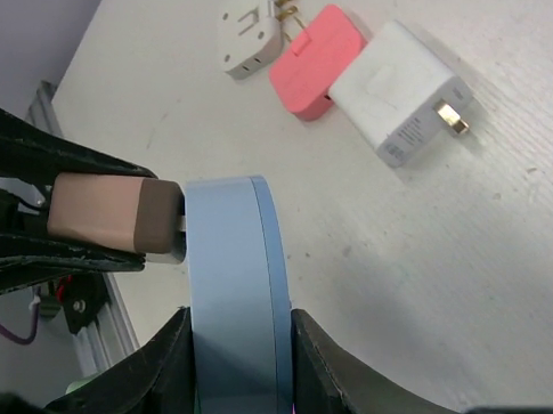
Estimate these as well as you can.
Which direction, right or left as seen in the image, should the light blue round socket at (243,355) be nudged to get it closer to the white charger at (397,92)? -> right
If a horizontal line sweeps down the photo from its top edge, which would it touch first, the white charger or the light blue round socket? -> the white charger
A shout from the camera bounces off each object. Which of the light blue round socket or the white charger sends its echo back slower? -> the white charger
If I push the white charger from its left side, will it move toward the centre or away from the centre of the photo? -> away from the centre
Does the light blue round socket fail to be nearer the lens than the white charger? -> no
